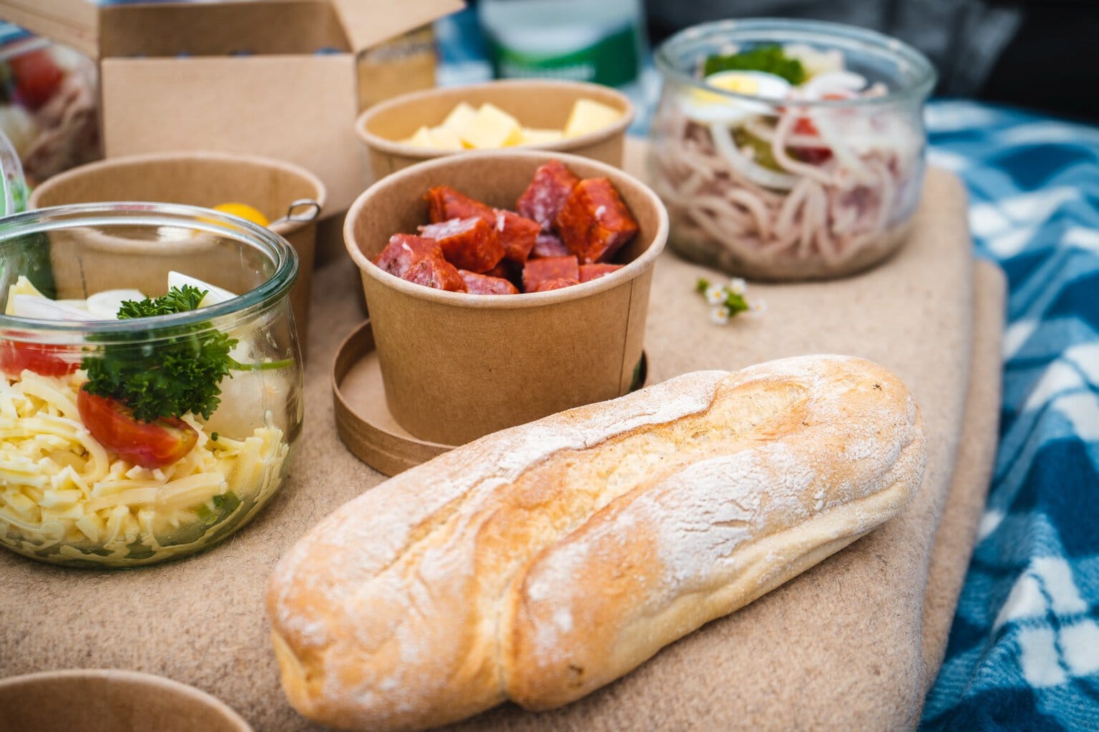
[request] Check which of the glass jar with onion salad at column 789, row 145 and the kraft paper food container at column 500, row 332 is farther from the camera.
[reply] glass jar with onion salad
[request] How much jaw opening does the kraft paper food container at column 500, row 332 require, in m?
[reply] 0.095
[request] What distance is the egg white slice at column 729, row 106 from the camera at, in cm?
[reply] 56.1
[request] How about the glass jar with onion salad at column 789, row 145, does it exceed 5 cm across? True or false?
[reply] True
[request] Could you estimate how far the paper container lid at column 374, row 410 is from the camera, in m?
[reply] 0.490
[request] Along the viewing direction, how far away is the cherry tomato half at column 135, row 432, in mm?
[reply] 386
